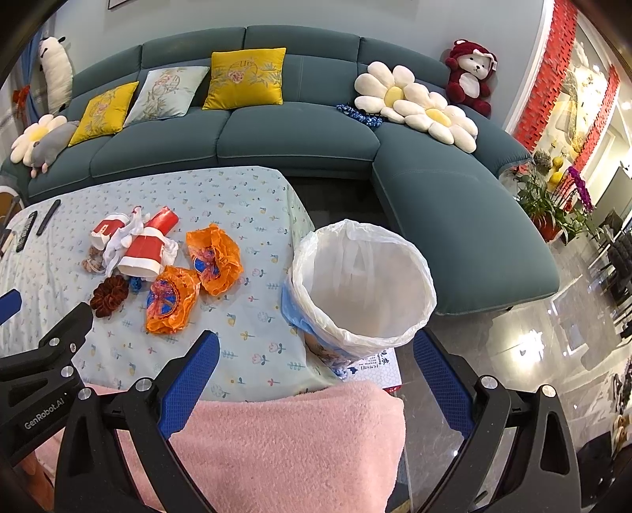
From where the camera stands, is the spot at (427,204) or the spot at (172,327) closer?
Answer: the spot at (172,327)
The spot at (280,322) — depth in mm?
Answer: 367 mm
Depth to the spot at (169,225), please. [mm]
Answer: 443 mm
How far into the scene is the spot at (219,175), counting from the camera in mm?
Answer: 582 mm
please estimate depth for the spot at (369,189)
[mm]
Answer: 1378 mm
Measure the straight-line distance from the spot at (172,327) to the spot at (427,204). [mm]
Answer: 747 mm
